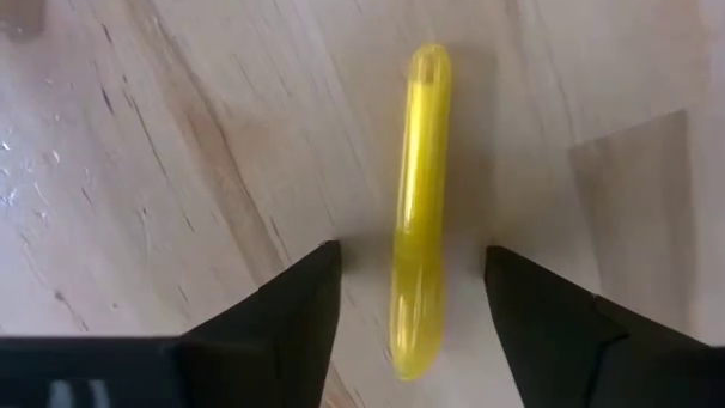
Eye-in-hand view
**Question:** The yellow marker at (421, 205) is how far from the camera (inches)? Number only.
**Answer:** 3.7

